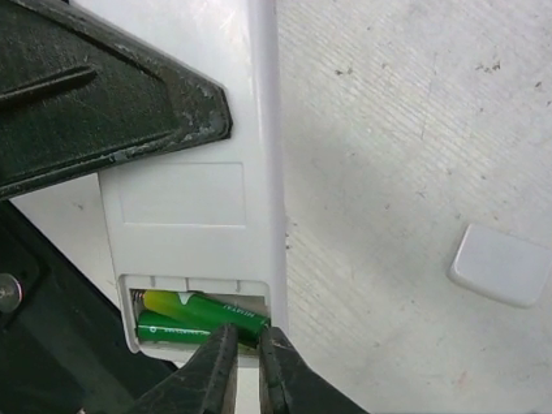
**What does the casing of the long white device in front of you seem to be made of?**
It seems to be made of smooth white plastic.

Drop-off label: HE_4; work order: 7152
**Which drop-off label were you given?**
The drop-off label is HE_4.

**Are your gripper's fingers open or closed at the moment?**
Mostly closed, tips nearly touching

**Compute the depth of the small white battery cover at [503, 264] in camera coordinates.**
Around 11.2 in.

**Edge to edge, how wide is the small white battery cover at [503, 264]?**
It measures about 2.0 in.

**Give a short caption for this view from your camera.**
Replacing batteries in a white device

